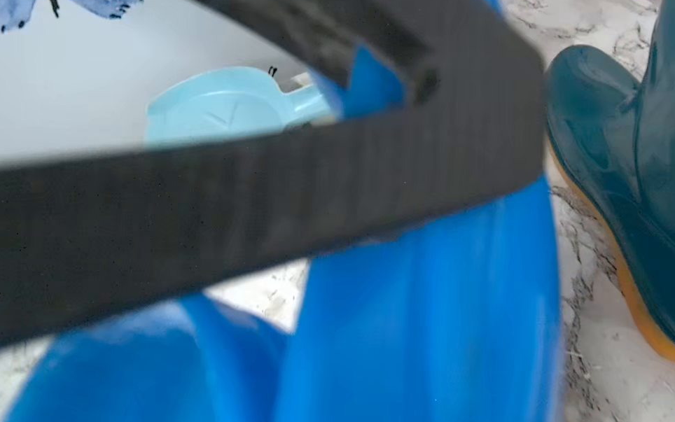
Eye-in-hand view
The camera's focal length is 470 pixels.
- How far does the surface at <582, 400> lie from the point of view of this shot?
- 10.4 inches or so.
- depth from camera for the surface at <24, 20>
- Somewhere near 16.3 inches.
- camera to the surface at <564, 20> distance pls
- Close to 16.3 inches.
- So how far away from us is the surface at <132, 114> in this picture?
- 19.2 inches, roughly.
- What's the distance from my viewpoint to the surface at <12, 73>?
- It's 17.1 inches away.
